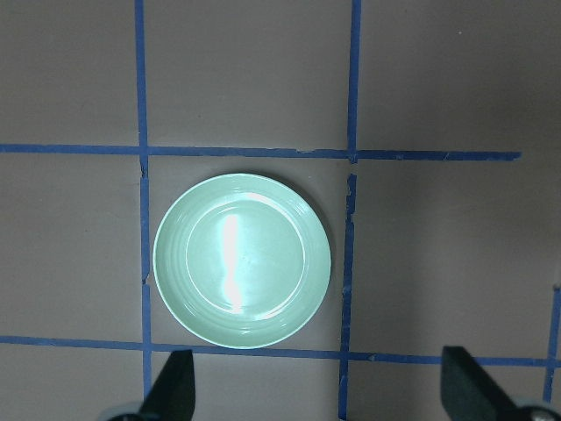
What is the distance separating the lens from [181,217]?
472 mm

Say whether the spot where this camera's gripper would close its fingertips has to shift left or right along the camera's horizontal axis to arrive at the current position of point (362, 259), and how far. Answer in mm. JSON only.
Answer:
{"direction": "right", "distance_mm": 80}

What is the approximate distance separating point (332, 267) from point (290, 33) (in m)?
0.269

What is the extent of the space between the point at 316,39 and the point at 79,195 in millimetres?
331

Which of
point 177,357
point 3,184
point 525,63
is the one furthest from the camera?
point 3,184

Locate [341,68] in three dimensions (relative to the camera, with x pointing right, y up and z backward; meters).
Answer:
(0.063, 0.157, -0.451)

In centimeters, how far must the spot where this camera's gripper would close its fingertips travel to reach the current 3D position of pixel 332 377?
37.0

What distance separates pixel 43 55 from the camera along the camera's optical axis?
46.7cm

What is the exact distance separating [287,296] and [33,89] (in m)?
0.384

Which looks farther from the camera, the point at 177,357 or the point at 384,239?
the point at 384,239

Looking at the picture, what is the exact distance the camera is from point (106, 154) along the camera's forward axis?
0.477m

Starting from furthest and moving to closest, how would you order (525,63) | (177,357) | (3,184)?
(3,184)
(525,63)
(177,357)

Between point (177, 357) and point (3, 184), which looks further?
point (3, 184)

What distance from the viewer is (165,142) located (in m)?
0.472

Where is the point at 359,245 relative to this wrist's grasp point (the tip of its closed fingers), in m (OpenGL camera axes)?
(0.076, 0.017, -0.314)

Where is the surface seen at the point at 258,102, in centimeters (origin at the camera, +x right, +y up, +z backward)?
(-3.0, 12.2, -46.0)

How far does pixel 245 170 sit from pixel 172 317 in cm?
20.3

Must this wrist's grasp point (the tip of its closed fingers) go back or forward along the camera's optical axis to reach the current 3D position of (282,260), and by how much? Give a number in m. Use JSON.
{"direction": "forward", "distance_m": 0.317}

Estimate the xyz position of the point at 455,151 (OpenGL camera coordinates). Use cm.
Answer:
(19.2, 6.6, -45.5)

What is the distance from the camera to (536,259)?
18.31 inches

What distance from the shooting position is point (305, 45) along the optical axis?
450mm

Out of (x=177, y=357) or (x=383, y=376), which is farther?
(x=383, y=376)

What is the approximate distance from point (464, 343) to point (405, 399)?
0.099 m

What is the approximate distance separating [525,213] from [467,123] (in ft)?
0.403

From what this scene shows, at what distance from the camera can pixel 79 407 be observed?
0.520m

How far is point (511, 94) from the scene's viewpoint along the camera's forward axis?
44.4cm

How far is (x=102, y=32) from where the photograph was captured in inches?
18.09
